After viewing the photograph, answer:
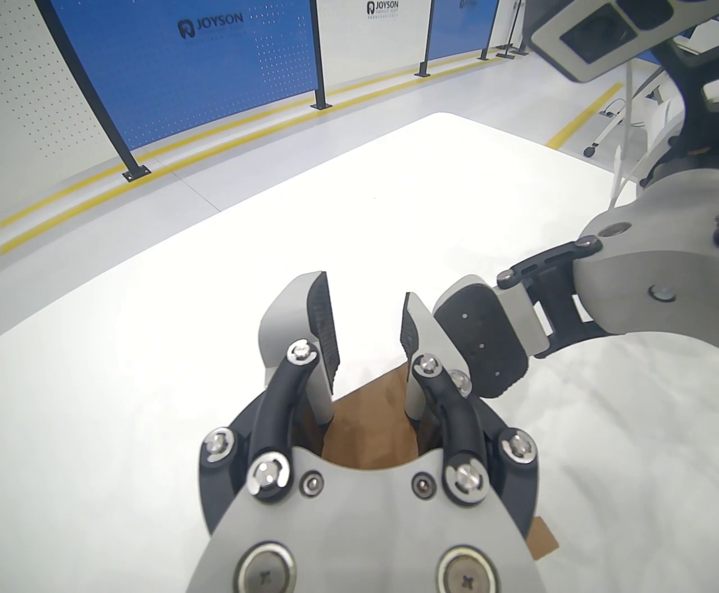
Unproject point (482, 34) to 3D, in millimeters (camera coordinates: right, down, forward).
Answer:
(1427, -3264, 3104)

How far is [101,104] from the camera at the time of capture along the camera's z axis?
1.312 meters

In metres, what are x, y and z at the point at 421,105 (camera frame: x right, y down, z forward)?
(0.483, -1.715, 2.349)

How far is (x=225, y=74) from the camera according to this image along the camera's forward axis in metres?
1.654

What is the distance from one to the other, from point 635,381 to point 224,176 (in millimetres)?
1958

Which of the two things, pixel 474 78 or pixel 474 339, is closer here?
pixel 474 339

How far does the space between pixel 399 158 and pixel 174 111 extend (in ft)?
6.355

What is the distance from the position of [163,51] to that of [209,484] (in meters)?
2.208

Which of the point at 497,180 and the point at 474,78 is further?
the point at 474,78

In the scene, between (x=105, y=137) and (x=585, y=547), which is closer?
(x=585, y=547)

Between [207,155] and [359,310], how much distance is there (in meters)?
2.073

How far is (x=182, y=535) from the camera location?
159 mm

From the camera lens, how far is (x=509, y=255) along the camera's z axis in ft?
1.026

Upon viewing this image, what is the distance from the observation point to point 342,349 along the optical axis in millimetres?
240

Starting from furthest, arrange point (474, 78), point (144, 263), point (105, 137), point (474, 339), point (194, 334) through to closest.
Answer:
point (474, 78) > point (105, 137) > point (144, 263) > point (194, 334) > point (474, 339)

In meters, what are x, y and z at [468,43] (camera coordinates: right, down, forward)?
(1.230, -3.076, 3.063)

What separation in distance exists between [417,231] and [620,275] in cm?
25.5

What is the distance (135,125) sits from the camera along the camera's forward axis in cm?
148.9

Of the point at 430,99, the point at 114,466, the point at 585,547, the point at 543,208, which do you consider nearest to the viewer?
the point at 585,547

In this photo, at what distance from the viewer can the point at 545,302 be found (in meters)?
0.119

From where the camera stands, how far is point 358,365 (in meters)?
0.231

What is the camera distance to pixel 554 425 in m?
0.202

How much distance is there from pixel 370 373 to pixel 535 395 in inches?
5.34
